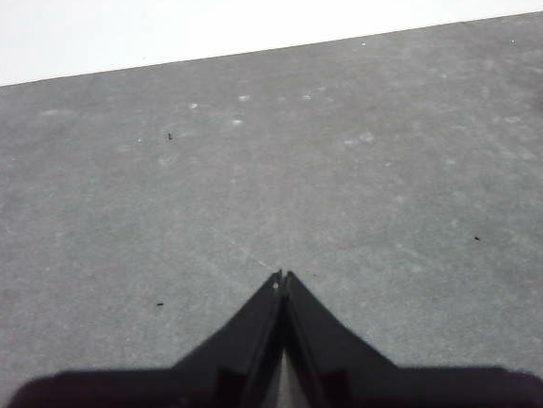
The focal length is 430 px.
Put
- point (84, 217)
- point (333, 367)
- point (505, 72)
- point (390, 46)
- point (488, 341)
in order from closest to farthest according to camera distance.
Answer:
point (333, 367), point (488, 341), point (84, 217), point (505, 72), point (390, 46)

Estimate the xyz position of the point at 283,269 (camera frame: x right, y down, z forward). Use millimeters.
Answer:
(8, 45, 293)

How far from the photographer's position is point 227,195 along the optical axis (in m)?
0.375

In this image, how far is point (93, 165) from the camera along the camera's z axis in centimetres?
44.5

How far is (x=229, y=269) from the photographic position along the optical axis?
29.9cm

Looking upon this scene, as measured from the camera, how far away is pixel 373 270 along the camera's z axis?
0.928 feet

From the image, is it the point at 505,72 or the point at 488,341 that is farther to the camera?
the point at 505,72

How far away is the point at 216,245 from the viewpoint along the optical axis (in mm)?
322

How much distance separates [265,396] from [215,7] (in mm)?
686

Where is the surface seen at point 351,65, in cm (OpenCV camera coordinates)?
(11.8, -20.4, 62.4)

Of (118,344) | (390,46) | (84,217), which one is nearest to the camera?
(118,344)

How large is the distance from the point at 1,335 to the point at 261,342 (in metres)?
0.251

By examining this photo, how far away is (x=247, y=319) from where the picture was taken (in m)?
0.099

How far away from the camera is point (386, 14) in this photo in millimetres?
733

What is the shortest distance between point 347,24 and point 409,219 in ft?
1.706

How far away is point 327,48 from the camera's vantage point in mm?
700

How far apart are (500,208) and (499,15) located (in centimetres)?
61.6

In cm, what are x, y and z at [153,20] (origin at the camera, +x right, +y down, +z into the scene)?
(-18.4, -28.8, 67.5)

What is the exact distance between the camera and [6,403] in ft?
0.763

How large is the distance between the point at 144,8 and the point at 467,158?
532 mm

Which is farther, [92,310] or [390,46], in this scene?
[390,46]

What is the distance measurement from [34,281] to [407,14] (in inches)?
27.78

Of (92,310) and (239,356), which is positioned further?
(92,310)
